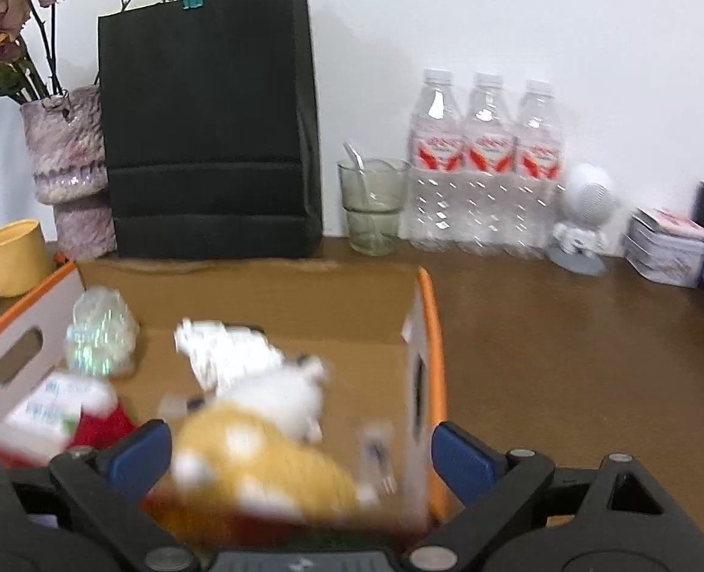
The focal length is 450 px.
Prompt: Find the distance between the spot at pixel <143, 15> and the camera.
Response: 412 millimeters

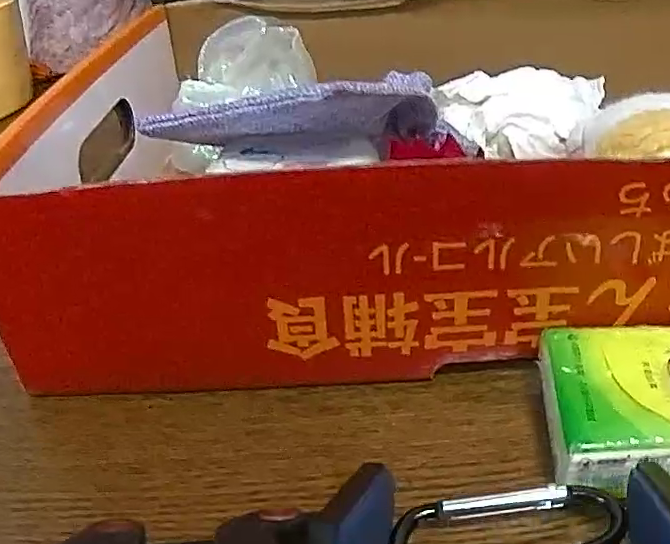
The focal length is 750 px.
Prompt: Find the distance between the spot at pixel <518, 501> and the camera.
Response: 171 millimeters

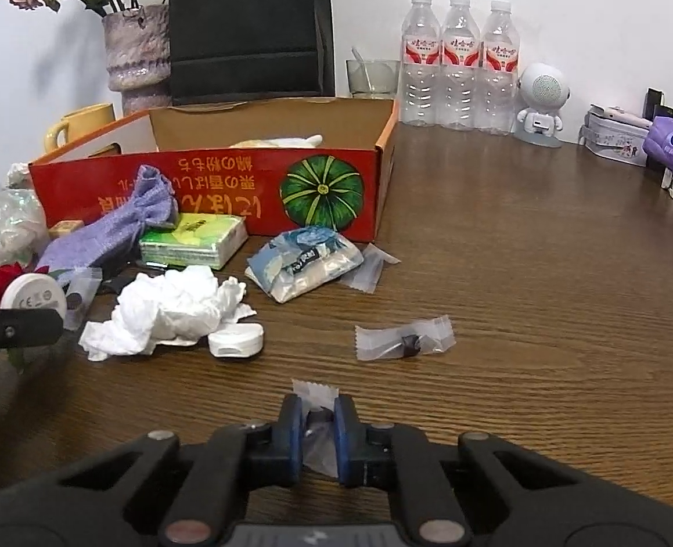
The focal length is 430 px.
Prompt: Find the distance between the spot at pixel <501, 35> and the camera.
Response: 568 millimeters

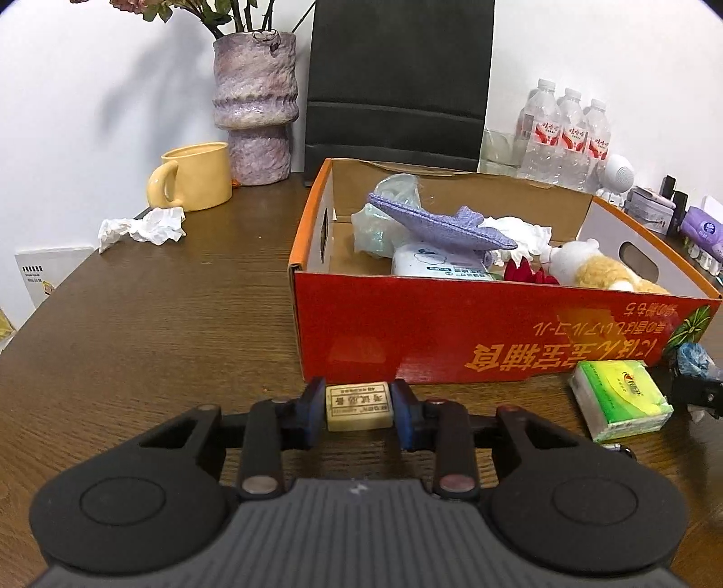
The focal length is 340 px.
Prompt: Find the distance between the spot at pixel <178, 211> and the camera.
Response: 349 millimeters

